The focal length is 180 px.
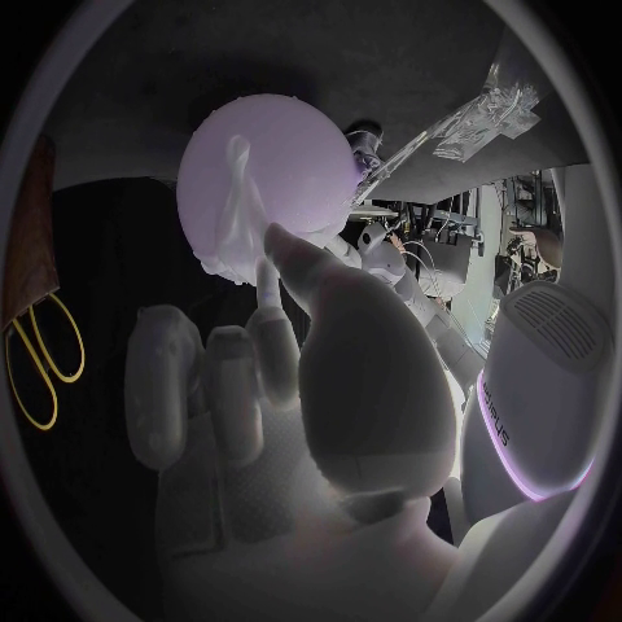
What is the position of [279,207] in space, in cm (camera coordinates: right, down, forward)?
(-1.9, -5.8, 11.5)

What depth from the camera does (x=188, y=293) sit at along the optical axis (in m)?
0.609

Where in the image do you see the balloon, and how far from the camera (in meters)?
(266, 161), 0.101 meters

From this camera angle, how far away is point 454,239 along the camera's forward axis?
3.549 ft

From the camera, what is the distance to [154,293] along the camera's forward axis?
1.524ft

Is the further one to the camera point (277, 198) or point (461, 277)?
point (461, 277)

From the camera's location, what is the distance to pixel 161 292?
1.600ft

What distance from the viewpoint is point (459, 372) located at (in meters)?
0.408

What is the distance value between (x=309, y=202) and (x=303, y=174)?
17 millimetres

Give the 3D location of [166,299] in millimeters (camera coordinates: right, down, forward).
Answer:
(-510, -30, 513)

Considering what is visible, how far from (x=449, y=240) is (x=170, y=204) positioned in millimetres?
1776

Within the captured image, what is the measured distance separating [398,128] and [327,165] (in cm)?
14.6

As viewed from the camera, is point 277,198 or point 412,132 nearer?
point 277,198

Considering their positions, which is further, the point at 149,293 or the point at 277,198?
the point at 149,293

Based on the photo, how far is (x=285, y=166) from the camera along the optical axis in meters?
0.102

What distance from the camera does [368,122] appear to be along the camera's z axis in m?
0.153

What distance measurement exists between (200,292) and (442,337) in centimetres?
92.7

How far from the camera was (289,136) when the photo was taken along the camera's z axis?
0.316 feet

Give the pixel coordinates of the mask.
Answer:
(237, 232)
